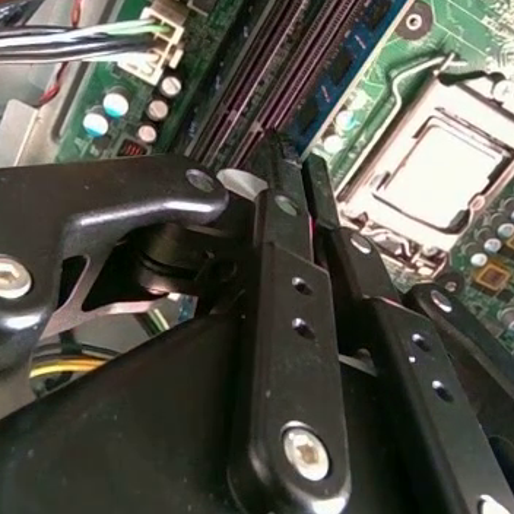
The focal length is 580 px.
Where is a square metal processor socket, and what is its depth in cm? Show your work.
Pixel: (457, 146)
Edge pixels: (389, 230), (496, 100)
Apparent span = sqrt((496 - 389)^2 + (230 - 100)^2) = 168 px
Real span: about 5.6 cm
Distance from the camera = focal length * real span / apparent span = 580 * 5.6 / 168 = 19.3 cm
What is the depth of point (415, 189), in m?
0.199
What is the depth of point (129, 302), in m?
0.114
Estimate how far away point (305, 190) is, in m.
0.152
